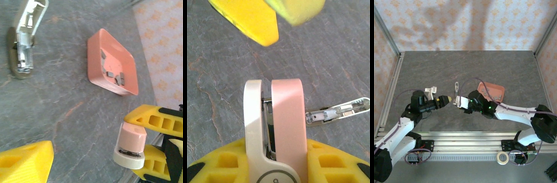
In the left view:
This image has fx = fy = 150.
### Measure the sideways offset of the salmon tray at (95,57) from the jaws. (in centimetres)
left 2.9cm

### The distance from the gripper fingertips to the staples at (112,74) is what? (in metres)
0.326m

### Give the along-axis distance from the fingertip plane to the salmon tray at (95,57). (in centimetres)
25.2cm

